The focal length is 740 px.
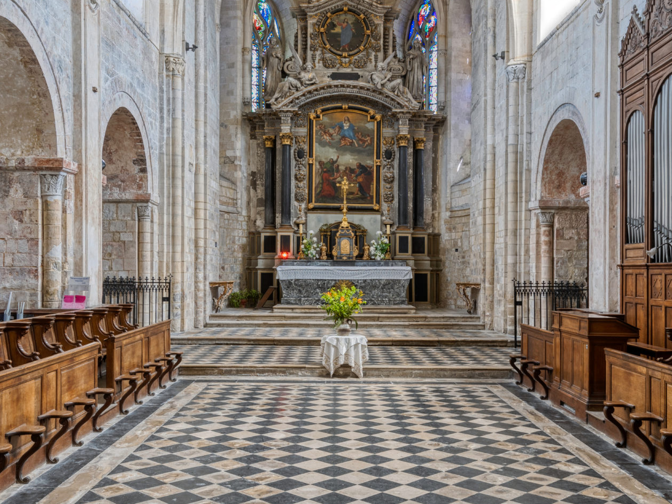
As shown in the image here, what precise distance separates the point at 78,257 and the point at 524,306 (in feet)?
31.0

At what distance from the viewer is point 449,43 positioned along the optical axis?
2404 cm

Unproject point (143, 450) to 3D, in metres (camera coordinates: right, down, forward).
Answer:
(-1.90, 1.96, 7.52)

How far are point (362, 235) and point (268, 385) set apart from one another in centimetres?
1282

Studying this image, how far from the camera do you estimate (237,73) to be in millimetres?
23812

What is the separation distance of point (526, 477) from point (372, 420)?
2.61 metres

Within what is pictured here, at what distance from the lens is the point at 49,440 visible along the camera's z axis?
7.03 metres

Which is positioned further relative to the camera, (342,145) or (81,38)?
(342,145)

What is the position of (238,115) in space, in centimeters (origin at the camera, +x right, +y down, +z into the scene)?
(-318, -445, 2397)

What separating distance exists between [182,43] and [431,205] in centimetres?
1064

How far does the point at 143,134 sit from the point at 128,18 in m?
2.44

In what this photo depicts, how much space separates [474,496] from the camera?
19.6ft

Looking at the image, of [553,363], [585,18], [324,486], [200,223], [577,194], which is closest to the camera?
[324,486]

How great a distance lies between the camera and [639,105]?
10.2 metres

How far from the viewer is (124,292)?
1499cm

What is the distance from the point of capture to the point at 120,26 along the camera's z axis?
1355cm

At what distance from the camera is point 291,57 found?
2462 centimetres

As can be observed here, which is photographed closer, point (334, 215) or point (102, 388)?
point (102, 388)

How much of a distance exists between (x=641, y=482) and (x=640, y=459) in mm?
744

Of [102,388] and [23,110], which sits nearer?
[102,388]

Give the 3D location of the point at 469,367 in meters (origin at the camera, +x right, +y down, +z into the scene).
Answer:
(2.18, 1.88, 12.12)

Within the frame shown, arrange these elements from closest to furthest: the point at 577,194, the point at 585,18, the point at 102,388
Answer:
the point at 102,388
the point at 585,18
the point at 577,194

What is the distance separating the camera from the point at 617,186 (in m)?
11.1
